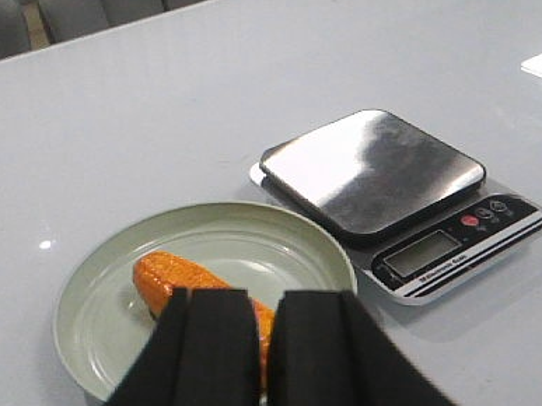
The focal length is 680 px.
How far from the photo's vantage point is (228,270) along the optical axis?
1.644 ft

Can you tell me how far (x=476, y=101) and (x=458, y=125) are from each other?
0.171 feet

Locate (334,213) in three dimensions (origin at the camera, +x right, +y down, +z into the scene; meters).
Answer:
(0.045, 0.007, 0.496)

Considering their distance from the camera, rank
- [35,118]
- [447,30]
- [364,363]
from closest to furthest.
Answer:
[364,363]
[35,118]
[447,30]

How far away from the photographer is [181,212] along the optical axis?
528 mm

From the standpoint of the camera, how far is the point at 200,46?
0.851 metres

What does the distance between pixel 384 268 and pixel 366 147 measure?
131 mm

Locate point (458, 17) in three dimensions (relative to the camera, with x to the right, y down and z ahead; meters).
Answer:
(0.237, -0.235, 0.867)

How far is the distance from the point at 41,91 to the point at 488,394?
0.586m

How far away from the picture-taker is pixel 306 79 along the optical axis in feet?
2.493

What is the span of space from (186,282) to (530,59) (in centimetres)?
50.9

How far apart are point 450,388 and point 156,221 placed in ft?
0.790

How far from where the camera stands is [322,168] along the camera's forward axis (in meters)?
0.542

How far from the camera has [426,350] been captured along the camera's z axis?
440mm

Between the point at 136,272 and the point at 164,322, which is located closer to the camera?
the point at 164,322

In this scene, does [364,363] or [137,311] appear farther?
[137,311]

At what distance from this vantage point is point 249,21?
0.908m

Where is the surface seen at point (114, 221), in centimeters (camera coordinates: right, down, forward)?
(-13.1, 1.6, 57.2)

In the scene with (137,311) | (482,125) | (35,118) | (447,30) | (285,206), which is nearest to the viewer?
(137,311)

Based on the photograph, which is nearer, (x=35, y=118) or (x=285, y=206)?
(x=285, y=206)

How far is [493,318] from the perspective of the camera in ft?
1.502

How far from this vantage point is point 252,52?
0.825 metres

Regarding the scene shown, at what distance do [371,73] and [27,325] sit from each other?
1.498 feet
